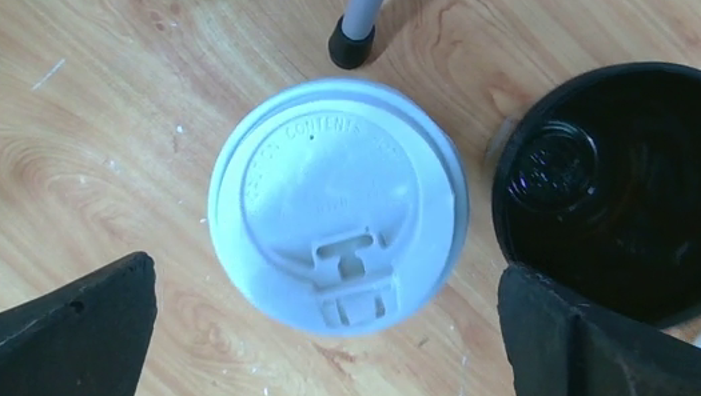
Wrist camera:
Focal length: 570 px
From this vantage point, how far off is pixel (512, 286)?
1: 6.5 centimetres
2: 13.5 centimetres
2
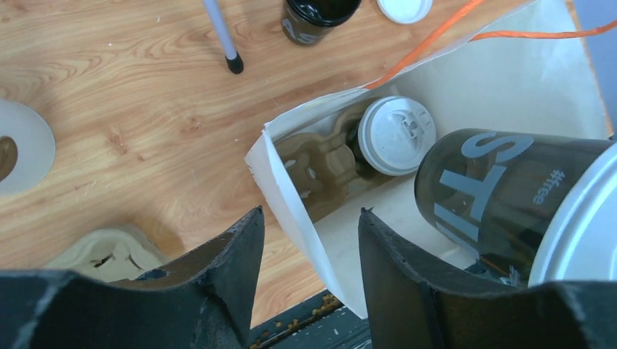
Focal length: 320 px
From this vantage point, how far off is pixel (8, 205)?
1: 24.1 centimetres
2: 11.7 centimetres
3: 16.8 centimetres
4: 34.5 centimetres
4
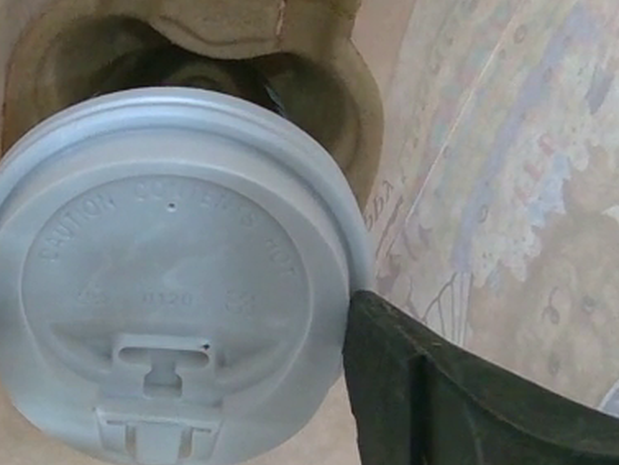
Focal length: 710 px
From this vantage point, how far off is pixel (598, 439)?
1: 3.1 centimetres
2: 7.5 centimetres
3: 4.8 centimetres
2
